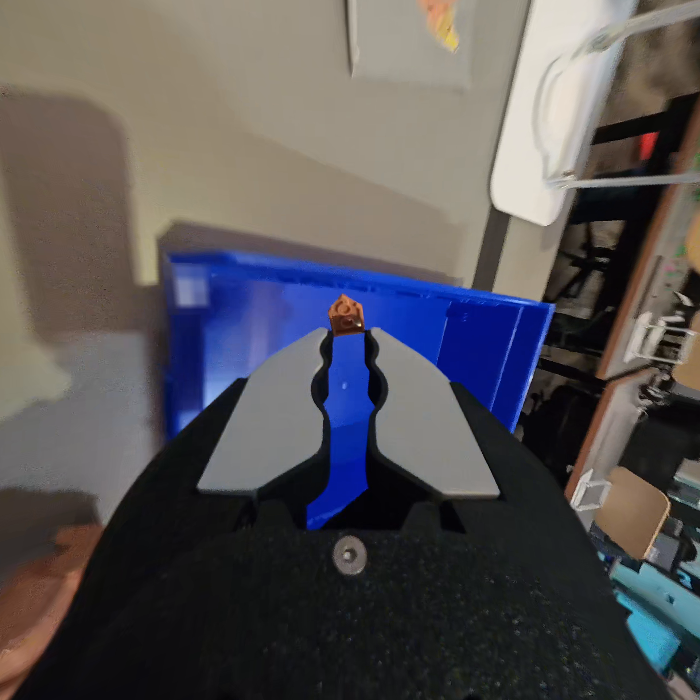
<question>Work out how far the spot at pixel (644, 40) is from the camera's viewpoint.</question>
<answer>76.1 in</answer>
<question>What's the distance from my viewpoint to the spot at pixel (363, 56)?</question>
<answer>8.1 in</answer>
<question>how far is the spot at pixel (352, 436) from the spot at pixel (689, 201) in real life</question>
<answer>68.8 in</answer>
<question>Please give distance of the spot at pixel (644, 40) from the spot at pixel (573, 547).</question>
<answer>133.0 in</answer>
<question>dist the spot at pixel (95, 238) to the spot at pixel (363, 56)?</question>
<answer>8.3 in</answer>
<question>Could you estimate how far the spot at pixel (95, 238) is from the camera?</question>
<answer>6.3 in</answer>
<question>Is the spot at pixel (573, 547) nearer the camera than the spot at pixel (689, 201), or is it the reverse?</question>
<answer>the spot at pixel (573, 547)</answer>
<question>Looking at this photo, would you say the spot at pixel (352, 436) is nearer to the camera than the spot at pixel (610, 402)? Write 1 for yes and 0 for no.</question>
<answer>1</answer>
